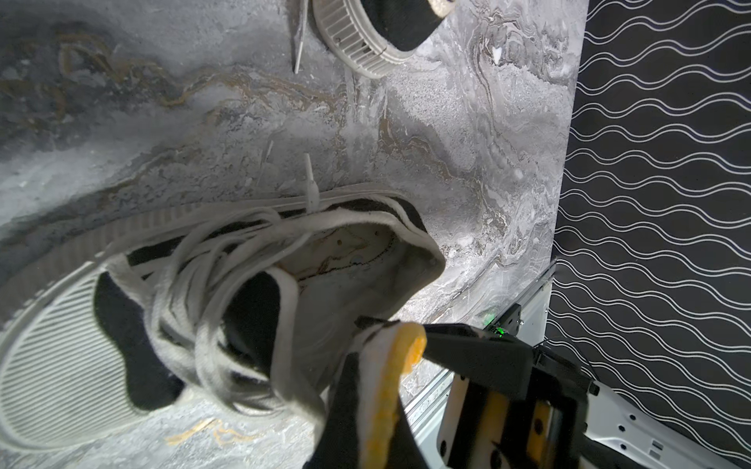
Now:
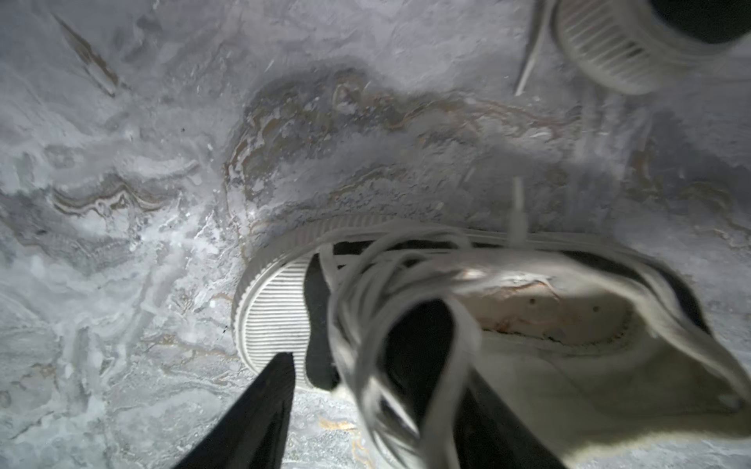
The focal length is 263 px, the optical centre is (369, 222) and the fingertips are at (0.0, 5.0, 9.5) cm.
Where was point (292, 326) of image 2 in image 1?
[92, 367]
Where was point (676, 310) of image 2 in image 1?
[408, 223]
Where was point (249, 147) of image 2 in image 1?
out of view
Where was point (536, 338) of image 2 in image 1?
[346, 267]
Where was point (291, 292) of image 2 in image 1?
[75, 331]
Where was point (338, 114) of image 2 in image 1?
[79, 86]
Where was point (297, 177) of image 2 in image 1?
[25, 179]
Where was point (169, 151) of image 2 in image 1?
out of view
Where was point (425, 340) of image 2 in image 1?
[256, 309]
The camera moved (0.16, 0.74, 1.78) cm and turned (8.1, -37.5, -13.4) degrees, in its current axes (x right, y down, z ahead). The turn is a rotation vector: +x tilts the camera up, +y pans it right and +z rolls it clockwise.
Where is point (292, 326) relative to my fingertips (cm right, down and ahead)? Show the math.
Match in image 1: (92, 367)
Lens distortion: small
Without the rotation = (92, 367) rotated by (-8.1, 37.5, 13.4) degrees = (300, 326)
Shift in x = 300 - 292 = 8 px, too small to triangulate
Depth by eye: about 15.4 cm
Right of the camera: about -4.5 cm
Down from the camera: about 5.7 cm
From the fingertips = (right, down, depth) - fingertips = (-4.5, 5.7, 15.4) - (0.0, 5.0, 9.5) = (-4.5, 0.7, 5.9) cm
If I closed now, would that point be between the fingertips? no
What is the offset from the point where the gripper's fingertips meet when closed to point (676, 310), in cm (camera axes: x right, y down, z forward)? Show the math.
Match in image 1: (408, 223)
Lens distortion: small
Without the rotation = (408, 223) rotated by (-8.1, 37.5, 13.4) degrees = (634, 310)
Shift in x = 634 - 676 = -42 px
Pixels from centre = 634 - 369 = 265 px
Depth = (focal length * move right - pixels from centre * move ahead) / shift = (263 * 0.16 - 265 * 1.78) / (-42) = (42.08 - 471.7) / (-42) = -429.62 / (-42) = 10.2 cm
Right of the camera: about 11.9 cm
Down from the camera: about 3.2 cm
From the fingertips = (right, down, depth) - fingertips = (11.9, 3.2, 10.2) - (0.0, 5.0, 9.5) = (11.9, -1.8, 0.7) cm
If I closed now, would that point be between the fingertips? no
